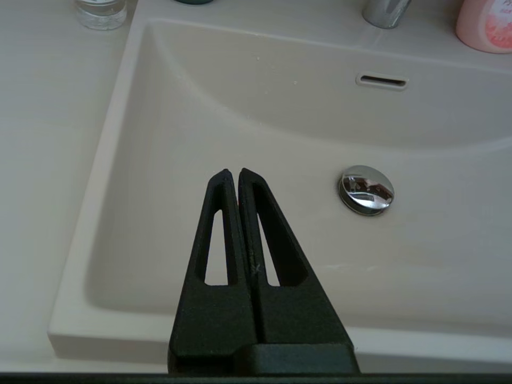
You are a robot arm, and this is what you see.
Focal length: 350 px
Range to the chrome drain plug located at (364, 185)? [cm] 44.0 centimetres
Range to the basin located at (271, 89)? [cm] 44.4 centimetres
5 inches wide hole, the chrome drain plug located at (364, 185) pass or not yes
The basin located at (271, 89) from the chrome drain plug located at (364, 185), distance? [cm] 17.1 centimetres
